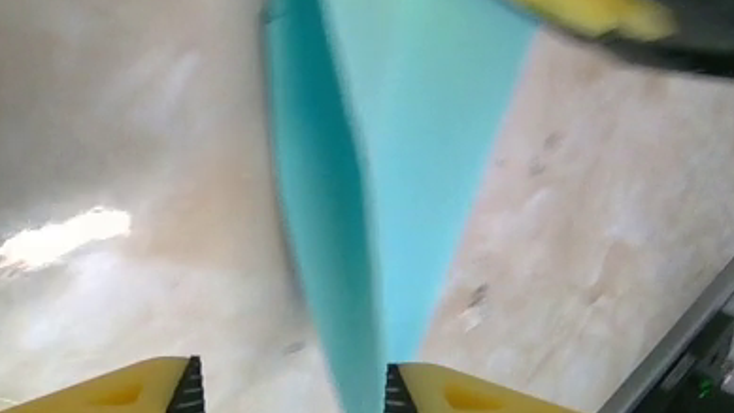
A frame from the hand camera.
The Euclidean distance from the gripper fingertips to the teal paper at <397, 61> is 3.2 in.
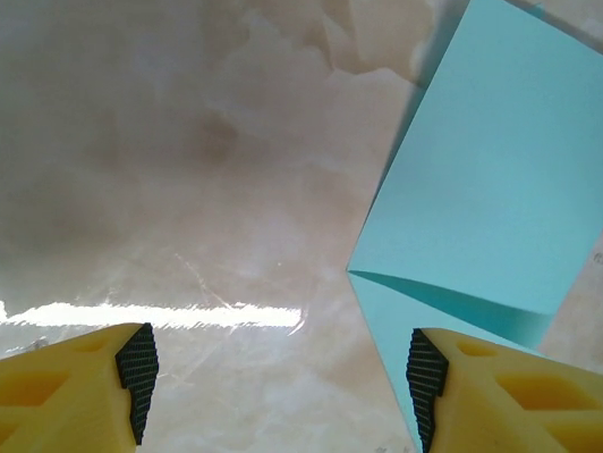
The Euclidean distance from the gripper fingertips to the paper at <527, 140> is 5.1 in.
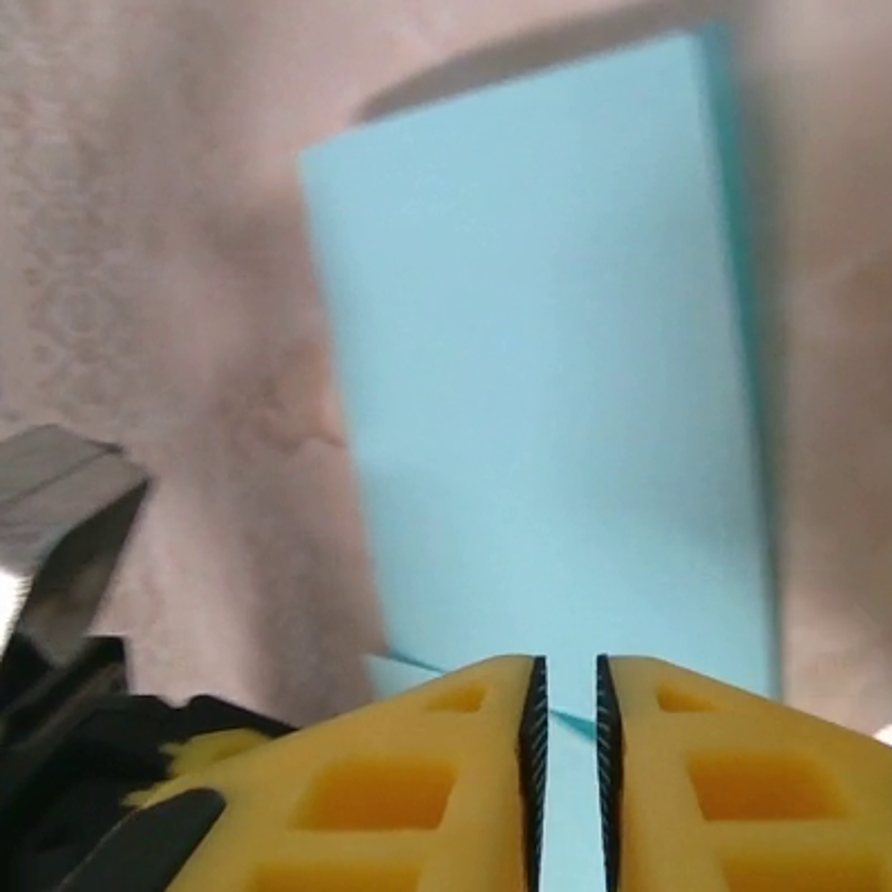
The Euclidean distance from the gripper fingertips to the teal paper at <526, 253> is 2.6 in.
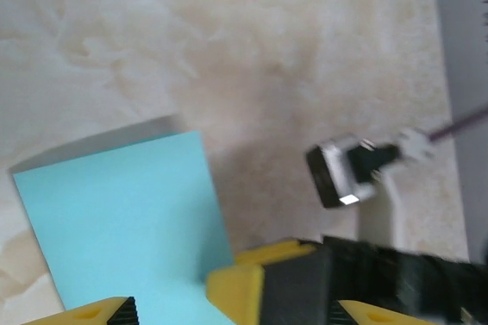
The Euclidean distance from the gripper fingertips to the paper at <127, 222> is 4.3 in.
